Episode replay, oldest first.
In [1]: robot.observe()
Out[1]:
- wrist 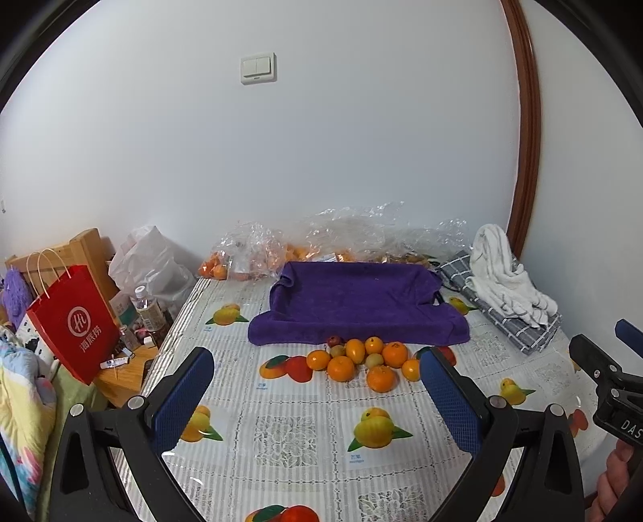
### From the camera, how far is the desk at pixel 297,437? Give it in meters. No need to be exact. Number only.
0.27

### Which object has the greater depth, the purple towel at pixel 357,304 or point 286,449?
purple towel at pixel 357,304

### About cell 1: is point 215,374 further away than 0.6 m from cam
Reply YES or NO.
NO

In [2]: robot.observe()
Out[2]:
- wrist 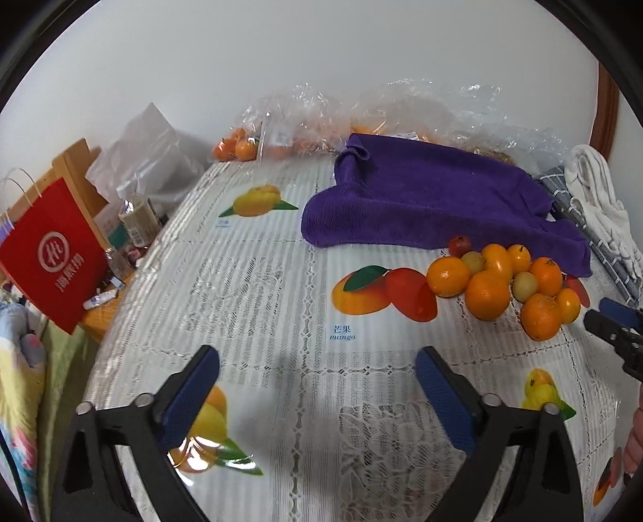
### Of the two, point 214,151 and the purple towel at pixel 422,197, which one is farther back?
point 214,151

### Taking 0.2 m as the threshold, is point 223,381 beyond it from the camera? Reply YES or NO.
NO

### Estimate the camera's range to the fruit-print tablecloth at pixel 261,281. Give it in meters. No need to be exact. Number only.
0.20

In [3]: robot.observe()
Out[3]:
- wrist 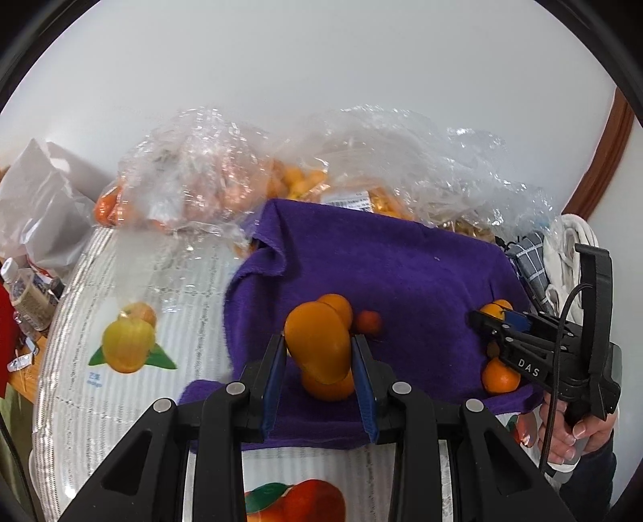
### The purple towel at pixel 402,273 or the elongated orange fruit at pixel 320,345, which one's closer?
elongated orange fruit

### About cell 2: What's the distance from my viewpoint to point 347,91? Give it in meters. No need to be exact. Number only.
0.36

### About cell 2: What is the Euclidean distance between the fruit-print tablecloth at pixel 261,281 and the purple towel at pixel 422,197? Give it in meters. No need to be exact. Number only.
0.21

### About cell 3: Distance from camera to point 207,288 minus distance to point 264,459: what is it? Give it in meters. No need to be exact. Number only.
0.07

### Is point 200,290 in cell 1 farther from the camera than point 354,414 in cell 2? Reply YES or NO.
YES

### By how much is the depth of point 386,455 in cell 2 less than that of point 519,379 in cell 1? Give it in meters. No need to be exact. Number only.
0.19

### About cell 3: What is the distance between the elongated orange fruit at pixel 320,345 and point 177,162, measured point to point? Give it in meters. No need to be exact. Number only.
0.22

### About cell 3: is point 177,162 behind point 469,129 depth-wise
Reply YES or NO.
NO

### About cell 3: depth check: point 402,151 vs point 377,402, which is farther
point 402,151

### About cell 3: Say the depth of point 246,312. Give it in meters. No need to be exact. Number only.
0.16

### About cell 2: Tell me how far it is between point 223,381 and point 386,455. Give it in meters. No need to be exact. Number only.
0.11

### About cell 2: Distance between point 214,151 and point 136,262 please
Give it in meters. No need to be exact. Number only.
0.31

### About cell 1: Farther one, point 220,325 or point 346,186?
point 346,186

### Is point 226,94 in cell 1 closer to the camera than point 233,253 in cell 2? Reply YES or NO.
NO

